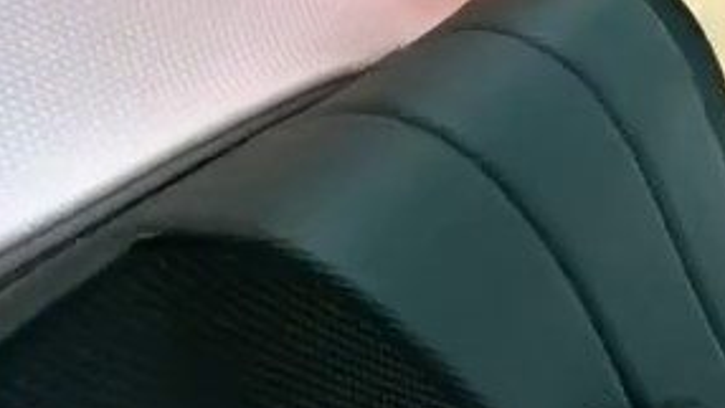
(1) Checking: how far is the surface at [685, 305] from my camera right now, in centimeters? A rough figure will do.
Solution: The surface at [685, 305] sits about 11 centimeters away.
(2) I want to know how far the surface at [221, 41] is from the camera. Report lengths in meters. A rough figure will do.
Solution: I'd estimate 0.13 meters.
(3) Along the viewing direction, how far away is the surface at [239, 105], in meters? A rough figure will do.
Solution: 0.13 meters or so.
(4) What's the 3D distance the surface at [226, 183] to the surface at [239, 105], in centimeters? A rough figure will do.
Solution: Approximately 4 centimeters.
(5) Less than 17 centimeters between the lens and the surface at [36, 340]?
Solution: yes
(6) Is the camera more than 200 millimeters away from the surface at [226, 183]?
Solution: no
